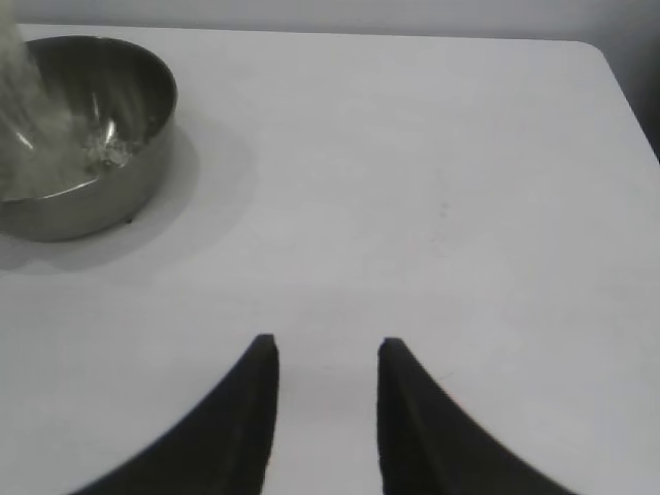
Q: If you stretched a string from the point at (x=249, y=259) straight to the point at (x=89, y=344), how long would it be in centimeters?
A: 12.6 centimeters
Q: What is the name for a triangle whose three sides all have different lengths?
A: A scalene triangle
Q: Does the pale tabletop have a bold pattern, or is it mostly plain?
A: The tabletop is mostly plain, with no bold pattern.
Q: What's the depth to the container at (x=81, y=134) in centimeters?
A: 49.1 centimeters
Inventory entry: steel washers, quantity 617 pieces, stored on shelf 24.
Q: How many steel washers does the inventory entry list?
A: The entry lists 617 steel washers.
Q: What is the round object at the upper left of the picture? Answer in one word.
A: Bowl
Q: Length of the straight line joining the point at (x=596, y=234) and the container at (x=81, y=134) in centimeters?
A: 45.7 centimeters
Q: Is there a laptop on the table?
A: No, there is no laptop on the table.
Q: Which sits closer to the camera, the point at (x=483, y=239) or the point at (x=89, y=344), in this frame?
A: the point at (x=89, y=344)
